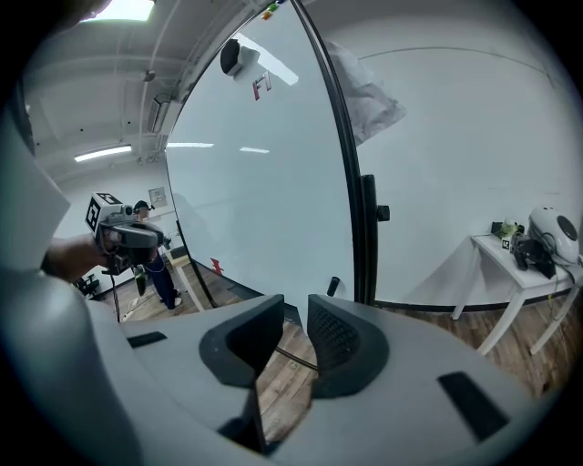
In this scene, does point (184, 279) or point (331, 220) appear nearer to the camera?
point (331, 220)

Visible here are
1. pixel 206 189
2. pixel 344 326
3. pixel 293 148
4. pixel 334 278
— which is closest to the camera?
pixel 344 326

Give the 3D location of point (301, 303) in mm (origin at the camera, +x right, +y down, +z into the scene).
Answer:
(23, 197, 345)

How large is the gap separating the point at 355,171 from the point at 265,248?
0.905 feet

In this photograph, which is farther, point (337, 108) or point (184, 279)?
point (184, 279)

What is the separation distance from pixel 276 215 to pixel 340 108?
23.2 centimetres

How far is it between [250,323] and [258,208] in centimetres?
28.7

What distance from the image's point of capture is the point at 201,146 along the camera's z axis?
1.318 feet

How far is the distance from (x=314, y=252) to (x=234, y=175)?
0.29 m

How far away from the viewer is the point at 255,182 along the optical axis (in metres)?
0.31

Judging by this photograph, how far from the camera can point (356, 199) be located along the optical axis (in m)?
0.19

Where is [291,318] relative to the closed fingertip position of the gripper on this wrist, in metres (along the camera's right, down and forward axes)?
(0.000, 0.200, 0.252)

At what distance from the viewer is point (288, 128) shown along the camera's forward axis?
220 mm

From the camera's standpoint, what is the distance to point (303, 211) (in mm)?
259

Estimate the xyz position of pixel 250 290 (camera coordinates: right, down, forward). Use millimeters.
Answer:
(-162, 230, 487)

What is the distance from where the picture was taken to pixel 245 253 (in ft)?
1.39

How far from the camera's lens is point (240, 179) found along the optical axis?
331 millimetres

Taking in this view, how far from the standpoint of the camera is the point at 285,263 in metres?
0.33

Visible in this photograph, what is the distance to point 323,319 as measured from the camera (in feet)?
0.26

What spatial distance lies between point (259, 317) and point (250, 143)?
0.33 m

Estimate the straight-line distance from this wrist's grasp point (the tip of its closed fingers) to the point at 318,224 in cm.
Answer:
16.6

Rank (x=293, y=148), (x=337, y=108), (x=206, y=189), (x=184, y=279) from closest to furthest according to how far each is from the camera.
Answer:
1. (x=337, y=108)
2. (x=293, y=148)
3. (x=206, y=189)
4. (x=184, y=279)

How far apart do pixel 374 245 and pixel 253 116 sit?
354mm

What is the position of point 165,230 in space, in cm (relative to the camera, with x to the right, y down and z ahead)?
(-378.4, 0.4, 319.3)

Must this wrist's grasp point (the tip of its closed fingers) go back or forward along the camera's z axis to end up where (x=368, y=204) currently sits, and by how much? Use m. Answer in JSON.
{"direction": "forward", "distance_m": 0.074}

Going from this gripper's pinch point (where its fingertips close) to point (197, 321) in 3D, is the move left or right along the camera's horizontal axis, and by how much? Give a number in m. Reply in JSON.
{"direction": "left", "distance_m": 0.042}

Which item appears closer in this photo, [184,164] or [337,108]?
[337,108]
